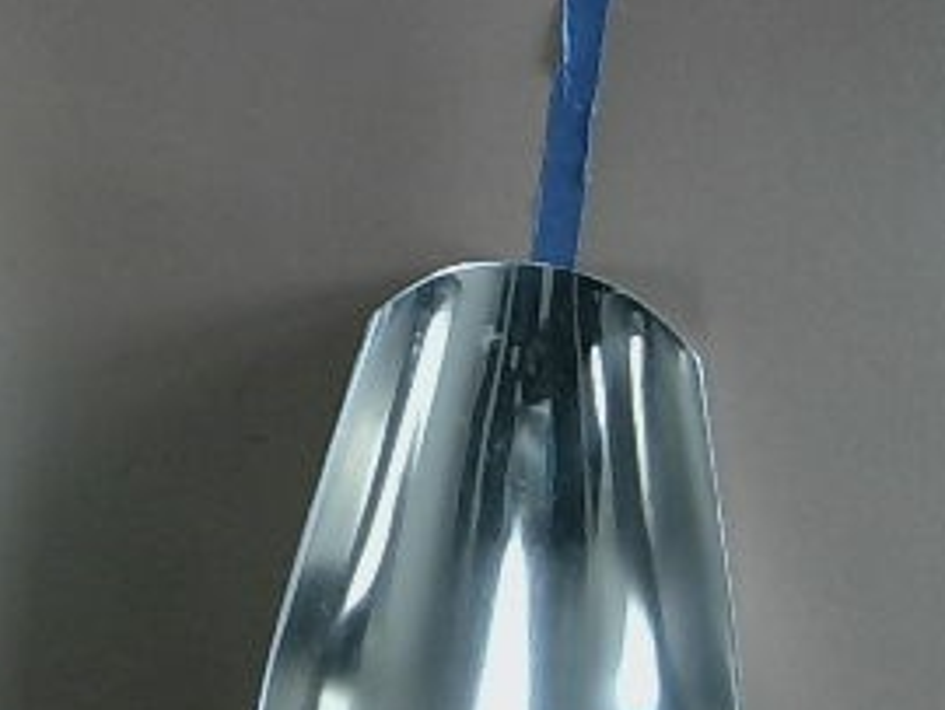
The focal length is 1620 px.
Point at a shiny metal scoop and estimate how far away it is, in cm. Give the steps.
Location: (502, 680)
Edge pixels: (281, 619), (729, 619)
Size in the image = 729 − 281 = 448 px
Real size ≈ 9.4 cm
Distance = focal length × real size / size in the image = 1620 × 9.4 / 448 = 34.0 cm
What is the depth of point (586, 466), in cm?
34.5
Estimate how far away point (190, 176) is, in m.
0.38
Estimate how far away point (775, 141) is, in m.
0.36
